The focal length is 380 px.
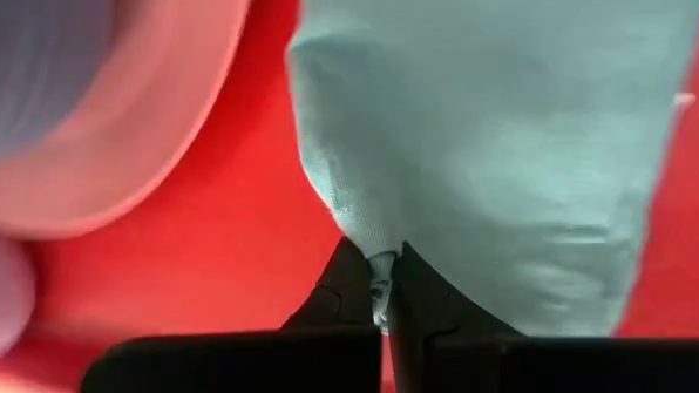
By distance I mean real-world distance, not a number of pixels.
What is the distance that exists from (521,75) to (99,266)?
8.36 inches

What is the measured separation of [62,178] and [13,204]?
1.19 inches

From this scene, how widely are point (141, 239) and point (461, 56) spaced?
16.3cm

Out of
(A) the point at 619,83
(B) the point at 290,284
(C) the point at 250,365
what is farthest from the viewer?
(B) the point at 290,284

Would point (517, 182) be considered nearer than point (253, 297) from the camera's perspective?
Yes

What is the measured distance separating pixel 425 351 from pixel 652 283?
10.4 cm

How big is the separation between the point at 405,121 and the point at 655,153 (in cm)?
7.8

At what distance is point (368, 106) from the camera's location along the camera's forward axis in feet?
0.43

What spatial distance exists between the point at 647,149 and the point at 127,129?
0.20 m

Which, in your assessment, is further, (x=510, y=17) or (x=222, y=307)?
(x=222, y=307)

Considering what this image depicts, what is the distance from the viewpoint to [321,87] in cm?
13.1

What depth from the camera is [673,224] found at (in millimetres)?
118

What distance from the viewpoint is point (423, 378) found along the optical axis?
6.7 cm

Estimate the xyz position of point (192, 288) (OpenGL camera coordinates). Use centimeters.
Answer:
(-7.4, -4.3, -17.8)

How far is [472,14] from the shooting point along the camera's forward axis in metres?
0.12

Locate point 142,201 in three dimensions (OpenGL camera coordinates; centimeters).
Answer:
(-9.7, -0.2, -17.8)

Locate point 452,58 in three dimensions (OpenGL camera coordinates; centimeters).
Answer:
(3.4, 4.6, -12.5)

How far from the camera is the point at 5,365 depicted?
203 millimetres

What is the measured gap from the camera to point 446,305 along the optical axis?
0.222ft

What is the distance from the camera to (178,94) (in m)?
0.15

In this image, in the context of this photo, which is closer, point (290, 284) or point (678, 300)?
point (678, 300)

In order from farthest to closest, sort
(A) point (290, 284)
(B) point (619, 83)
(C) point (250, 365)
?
(A) point (290, 284), (B) point (619, 83), (C) point (250, 365)

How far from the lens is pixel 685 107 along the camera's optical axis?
112 mm
